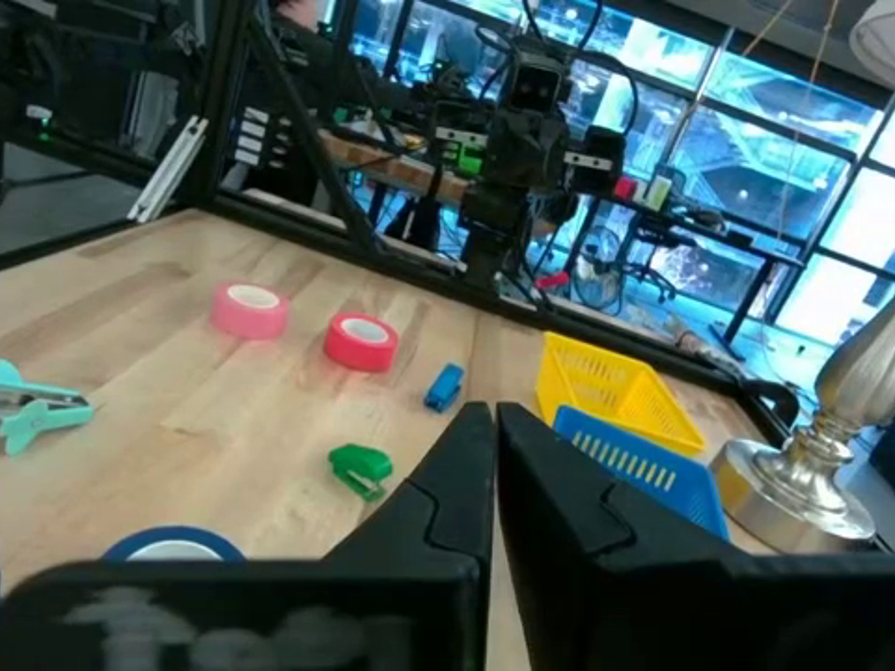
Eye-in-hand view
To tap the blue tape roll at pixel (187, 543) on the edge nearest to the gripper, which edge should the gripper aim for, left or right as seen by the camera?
Right
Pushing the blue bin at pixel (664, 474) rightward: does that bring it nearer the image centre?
No
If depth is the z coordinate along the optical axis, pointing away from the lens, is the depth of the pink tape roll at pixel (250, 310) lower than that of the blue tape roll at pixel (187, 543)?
No
